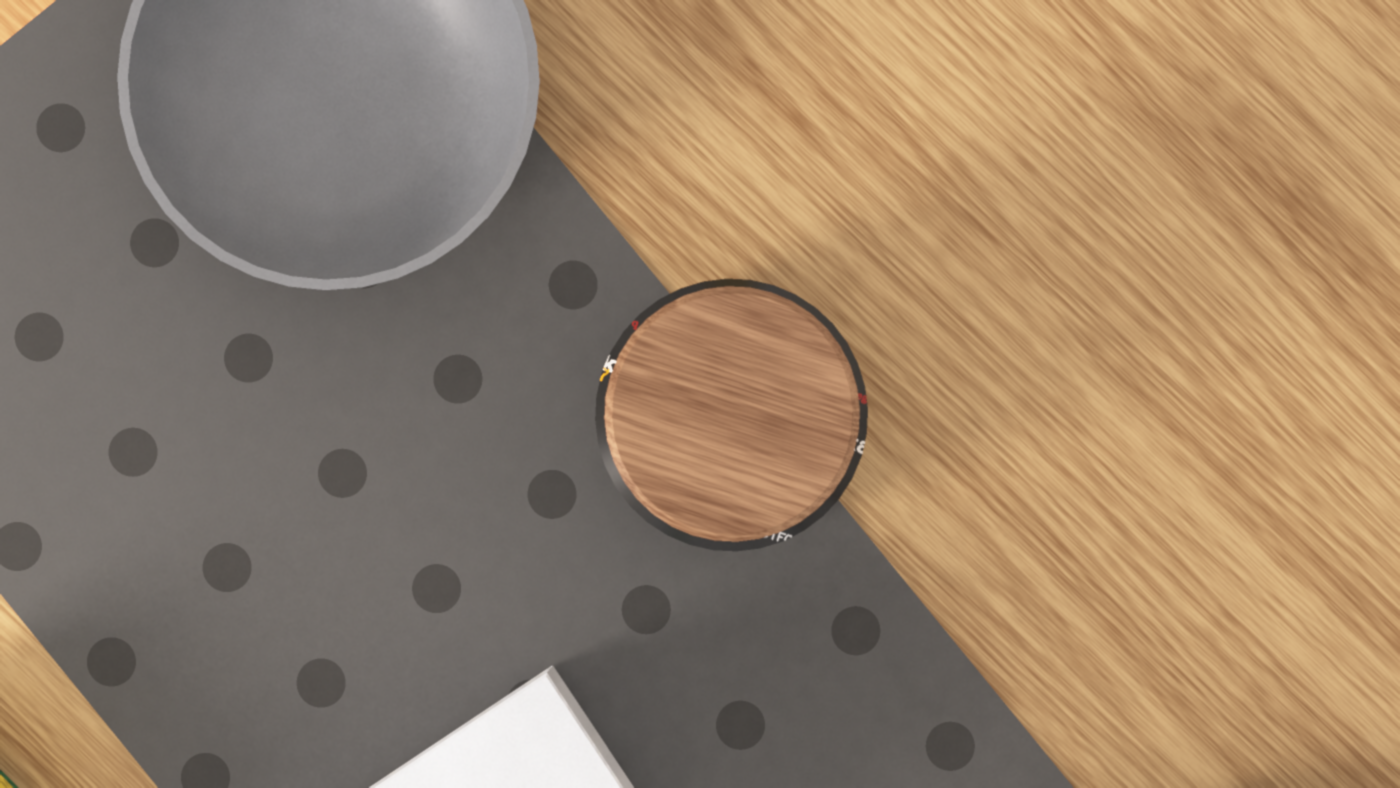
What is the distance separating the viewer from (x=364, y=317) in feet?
4.198

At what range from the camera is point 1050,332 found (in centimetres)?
128.0

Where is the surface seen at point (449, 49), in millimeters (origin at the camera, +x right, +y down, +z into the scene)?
(-73, -100, 1275)

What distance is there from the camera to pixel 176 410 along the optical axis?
1.279 metres

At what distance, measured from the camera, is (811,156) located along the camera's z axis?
128.1 cm

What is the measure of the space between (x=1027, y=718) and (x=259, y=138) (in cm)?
28.1

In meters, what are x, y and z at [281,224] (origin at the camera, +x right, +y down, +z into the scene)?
(-0.121, -0.049, 1.268)

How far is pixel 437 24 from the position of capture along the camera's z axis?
1275 mm

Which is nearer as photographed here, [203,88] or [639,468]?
[639,468]

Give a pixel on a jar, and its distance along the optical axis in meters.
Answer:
[731,414], 1.149 meters

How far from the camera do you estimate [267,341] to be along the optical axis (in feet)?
4.197

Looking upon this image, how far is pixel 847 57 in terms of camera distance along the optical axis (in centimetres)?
128.2

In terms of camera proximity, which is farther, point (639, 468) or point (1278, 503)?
point (1278, 503)

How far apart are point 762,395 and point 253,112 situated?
0.692ft

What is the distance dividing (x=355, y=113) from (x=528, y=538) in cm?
13.4

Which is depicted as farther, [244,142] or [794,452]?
[244,142]

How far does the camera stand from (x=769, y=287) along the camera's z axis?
1.169 meters

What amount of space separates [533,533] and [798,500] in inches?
5.90
